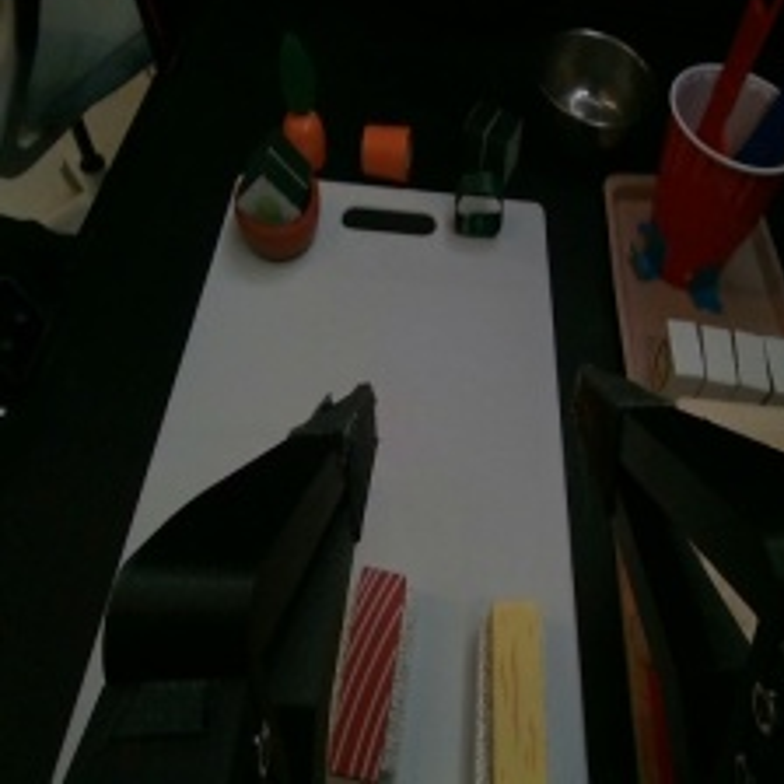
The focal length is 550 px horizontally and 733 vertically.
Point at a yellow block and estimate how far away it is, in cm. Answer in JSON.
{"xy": [519, 642], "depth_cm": 29.0}
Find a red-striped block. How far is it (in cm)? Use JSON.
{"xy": [358, 740], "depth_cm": 26.0}
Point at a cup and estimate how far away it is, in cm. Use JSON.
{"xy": [708, 204], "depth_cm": 40.4}
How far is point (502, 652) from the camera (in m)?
0.286
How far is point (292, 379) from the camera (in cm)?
39.4
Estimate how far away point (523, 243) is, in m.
0.483
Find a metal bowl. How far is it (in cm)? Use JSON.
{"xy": [600, 85], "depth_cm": 57.0}
